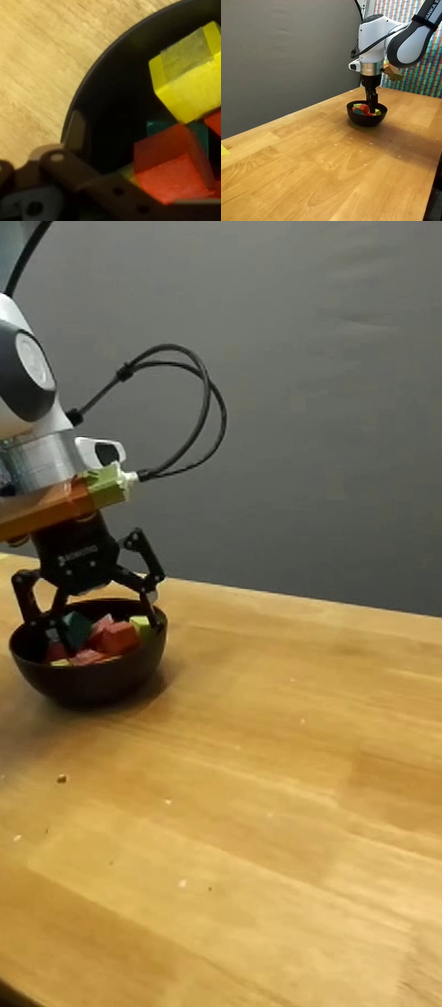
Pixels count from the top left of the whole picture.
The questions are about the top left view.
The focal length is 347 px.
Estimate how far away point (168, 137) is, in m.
0.176
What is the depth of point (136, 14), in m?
0.211
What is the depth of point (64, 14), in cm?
22.1
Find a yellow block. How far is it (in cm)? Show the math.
Pixel: (201, 76)
Edges: (177, 41), (218, 107)
Size in pixels = sqrt((218 - 177)^2 + (107 - 41)^2) = 78 px
Real size ≈ 3.8 cm
Distance from the camera = focal length * real size / size in pixels = 347 * 3.8 / 78 = 16.9 cm
